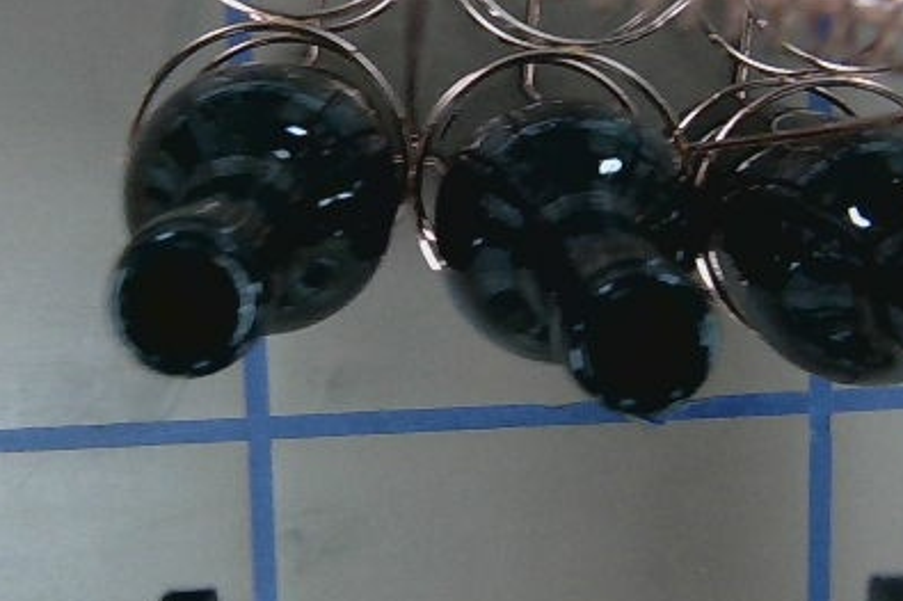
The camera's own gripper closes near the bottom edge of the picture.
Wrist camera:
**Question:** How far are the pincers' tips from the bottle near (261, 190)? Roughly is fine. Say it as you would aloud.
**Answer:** four inches

